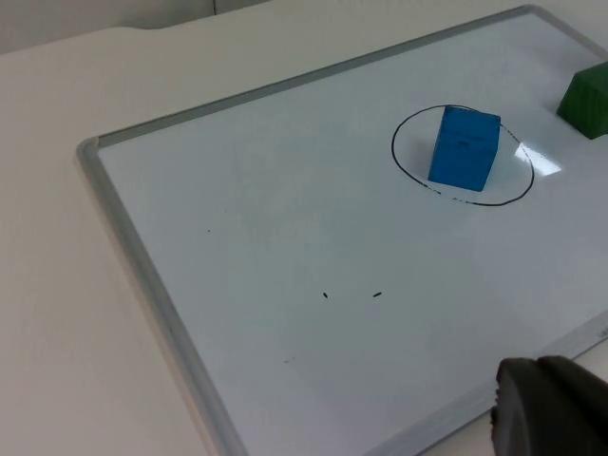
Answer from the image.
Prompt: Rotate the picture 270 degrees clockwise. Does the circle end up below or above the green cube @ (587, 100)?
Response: below

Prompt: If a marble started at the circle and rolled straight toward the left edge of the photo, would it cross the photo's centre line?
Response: yes

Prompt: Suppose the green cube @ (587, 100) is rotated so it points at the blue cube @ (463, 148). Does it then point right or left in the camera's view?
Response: left

